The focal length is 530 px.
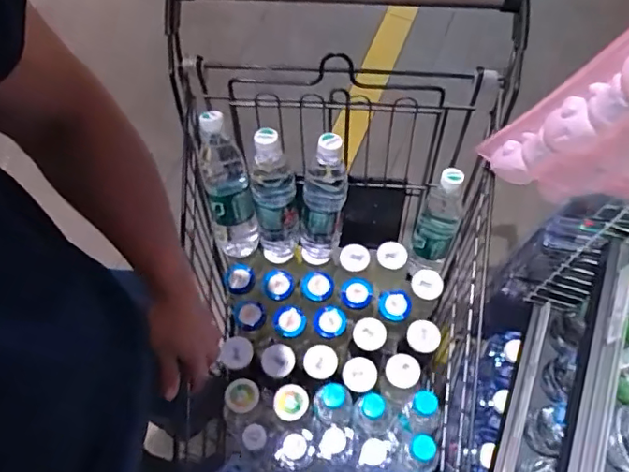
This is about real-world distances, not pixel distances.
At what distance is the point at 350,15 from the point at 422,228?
709 millimetres

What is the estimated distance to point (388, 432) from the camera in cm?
75.1

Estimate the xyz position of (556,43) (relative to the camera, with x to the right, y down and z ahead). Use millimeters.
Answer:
(837, -665, 1822)

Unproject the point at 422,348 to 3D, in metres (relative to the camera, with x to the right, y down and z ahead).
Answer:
(0.160, 0.167, 0.787)

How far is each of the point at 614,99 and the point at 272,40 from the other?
1.158 meters

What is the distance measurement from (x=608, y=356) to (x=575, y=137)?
0.242 meters

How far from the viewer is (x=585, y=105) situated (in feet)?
1.640

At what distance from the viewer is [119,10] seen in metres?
2.002

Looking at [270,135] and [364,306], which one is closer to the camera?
[270,135]

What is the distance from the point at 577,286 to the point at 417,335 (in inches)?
9.49

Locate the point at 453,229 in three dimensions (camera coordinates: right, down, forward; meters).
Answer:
(0.216, -0.009, 0.825)

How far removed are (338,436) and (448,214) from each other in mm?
363

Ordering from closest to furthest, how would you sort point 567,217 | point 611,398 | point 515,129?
point 611,398, point 515,129, point 567,217

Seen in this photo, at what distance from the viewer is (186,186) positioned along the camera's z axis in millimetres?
696

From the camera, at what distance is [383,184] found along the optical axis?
0.802 meters

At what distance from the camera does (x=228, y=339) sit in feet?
2.589

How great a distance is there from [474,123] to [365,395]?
16.06 inches

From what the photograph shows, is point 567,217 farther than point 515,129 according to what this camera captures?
Yes

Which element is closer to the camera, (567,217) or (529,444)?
(567,217)

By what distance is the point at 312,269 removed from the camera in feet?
2.845

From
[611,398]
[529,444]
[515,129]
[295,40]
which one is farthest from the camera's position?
[295,40]

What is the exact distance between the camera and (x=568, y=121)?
0.515m

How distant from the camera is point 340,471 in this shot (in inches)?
27.37
